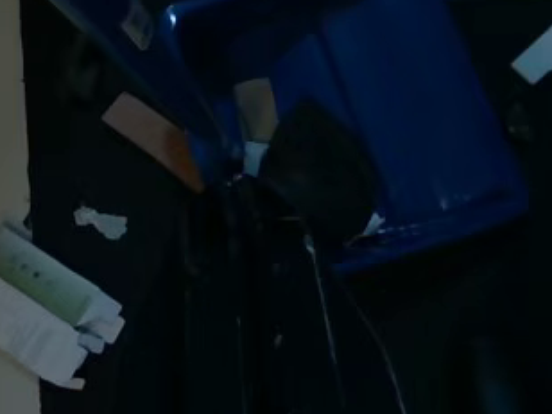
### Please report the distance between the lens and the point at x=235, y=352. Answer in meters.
About 0.075 m from the camera.

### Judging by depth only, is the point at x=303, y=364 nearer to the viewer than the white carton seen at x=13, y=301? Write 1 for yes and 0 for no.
1

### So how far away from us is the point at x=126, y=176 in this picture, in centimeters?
About 69.2 cm from the camera.

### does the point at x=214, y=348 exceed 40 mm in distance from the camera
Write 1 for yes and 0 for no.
1

